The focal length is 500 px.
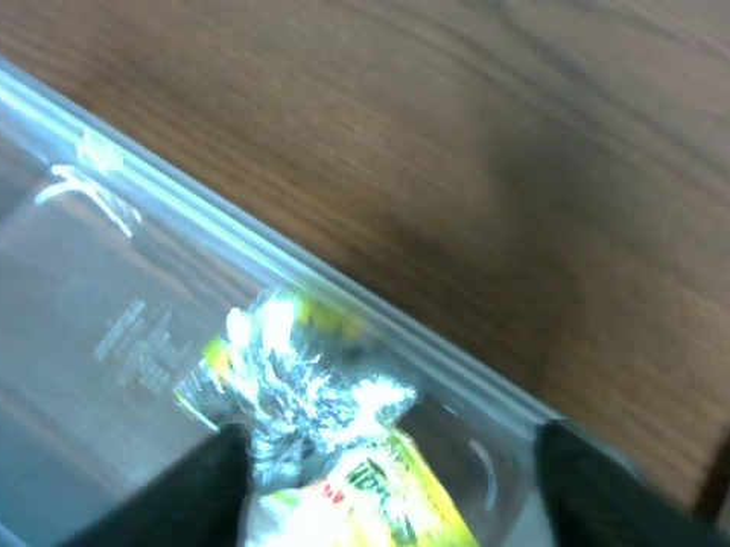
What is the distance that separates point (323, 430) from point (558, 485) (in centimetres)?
12.1

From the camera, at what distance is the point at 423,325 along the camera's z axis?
24.8cm

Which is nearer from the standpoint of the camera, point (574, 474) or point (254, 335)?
point (574, 474)

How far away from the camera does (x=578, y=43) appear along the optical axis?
28.8 centimetres

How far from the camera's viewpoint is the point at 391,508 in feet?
0.587

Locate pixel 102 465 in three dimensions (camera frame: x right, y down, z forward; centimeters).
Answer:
(-12.3, 9.0, 23.8)

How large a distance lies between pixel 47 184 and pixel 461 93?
23.5cm

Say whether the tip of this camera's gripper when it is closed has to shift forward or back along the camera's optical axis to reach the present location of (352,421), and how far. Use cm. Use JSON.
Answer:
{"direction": "forward", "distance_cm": 9.4}

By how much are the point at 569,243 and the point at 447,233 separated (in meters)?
0.065

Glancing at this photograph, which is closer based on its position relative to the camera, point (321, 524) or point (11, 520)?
point (321, 524)

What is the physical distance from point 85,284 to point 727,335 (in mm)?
330

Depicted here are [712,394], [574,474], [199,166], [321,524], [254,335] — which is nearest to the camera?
[574,474]

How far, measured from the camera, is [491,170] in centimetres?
26.9

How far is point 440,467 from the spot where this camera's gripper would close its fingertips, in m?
0.150

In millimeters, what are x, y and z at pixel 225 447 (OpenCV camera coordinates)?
(-23, 29, 83)

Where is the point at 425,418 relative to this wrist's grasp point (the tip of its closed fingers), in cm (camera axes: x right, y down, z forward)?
(2.4, 3.6, 14.1)

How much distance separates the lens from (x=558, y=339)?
243 mm

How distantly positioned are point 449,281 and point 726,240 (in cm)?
15.2

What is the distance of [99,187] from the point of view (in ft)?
0.904

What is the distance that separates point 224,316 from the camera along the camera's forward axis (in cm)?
25.3

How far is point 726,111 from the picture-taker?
0.892 ft

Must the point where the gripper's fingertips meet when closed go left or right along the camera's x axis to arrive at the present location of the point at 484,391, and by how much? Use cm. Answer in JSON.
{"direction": "right", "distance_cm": 5.4}

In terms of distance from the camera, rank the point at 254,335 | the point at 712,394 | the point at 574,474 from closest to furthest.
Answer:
the point at 574,474, the point at 254,335, the point at 712,394

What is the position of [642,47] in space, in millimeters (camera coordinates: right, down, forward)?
(167, -136, 285)

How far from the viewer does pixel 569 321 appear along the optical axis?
0.245 m

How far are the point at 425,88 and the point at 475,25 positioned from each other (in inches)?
2.16
